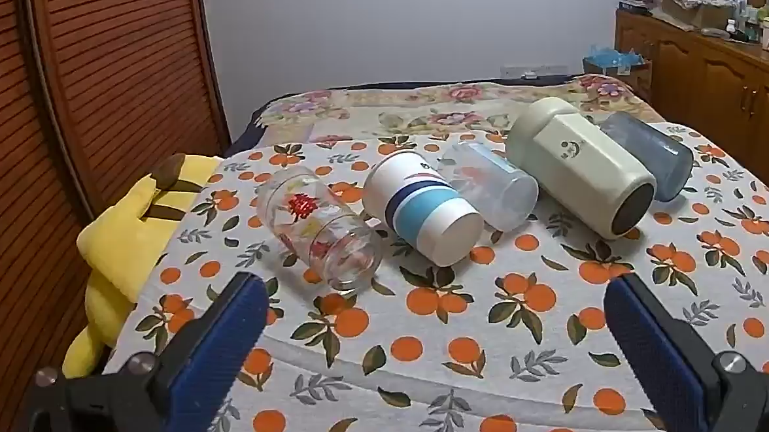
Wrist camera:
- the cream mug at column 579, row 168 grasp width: 0.073 metres
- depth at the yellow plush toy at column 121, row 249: 0.399 metres
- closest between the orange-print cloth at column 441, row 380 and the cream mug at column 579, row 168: the orange-print cloth
